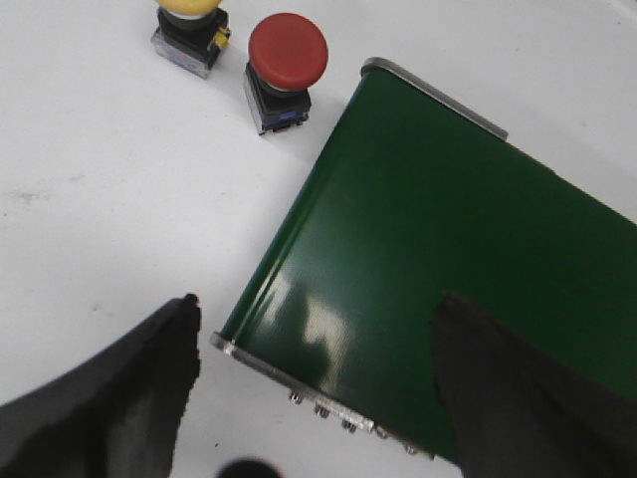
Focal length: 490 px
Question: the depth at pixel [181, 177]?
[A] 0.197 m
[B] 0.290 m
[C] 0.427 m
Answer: [B]

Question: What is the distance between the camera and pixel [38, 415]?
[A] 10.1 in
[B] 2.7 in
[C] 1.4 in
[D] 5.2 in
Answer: [B]

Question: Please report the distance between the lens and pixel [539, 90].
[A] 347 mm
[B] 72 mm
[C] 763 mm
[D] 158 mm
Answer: [A]

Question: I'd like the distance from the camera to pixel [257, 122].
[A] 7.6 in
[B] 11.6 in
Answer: [B]

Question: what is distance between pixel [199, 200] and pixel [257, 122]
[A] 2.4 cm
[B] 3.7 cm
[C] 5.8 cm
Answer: [C]

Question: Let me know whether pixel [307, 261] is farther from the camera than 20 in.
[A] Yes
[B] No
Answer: [B]

